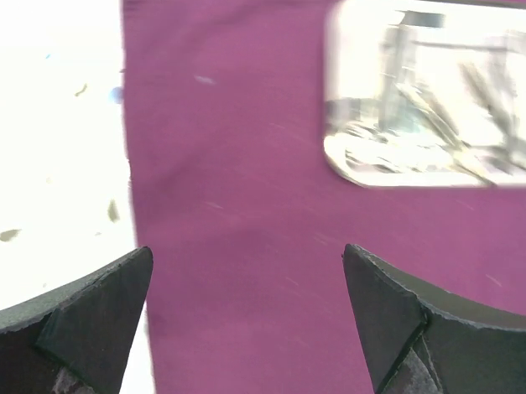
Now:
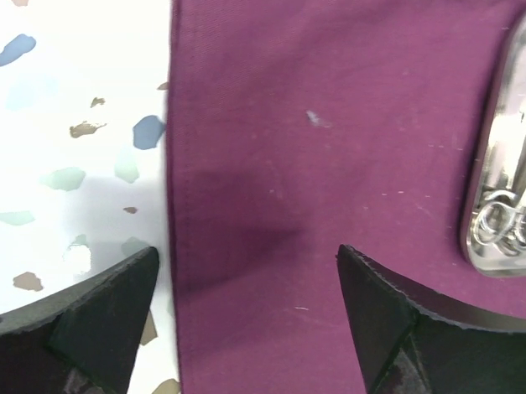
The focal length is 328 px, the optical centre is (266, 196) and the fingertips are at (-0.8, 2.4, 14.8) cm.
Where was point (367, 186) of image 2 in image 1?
[249, 122]
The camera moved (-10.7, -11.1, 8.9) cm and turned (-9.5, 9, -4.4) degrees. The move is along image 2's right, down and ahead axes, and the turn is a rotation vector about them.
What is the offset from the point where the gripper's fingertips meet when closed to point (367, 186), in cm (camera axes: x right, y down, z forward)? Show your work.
In image 1: (249, 122)
Lens distortion: small
With the camera's turn undone = (249, 122) rotated by (9.5, -9, 4.4) degrees = (202, 57)
Disparity in x = 202 - 367 = -165 px
Pixels from centre = 202 - 266 = -64 px
Depth = (focal length * move right - pixels from centre * move ahead) / disparity = (328 * (-10.7) - (-64) * 8.9) / (-165) = (-3509.6 - (-569.6)) / (-165) = -2940 / (-165) = 17.8 cm
Right of the camera = (x - centre x) * depth / focal length = (367 - 266) * 17.8 / 328 = 5.5 cm
Down from the camera = (y - centre y) * depth / focal length = (186 - 196) * 17.8 / 328 = -0.5 cm
From the fingertips = (right, down, depth) - fingertips = (5.5, -0.5, 17.8) - (-0.8, 2.4, 14.8) = (6.3, -2.9, 3.0) cm
Would closing now pinch that exact spot? no
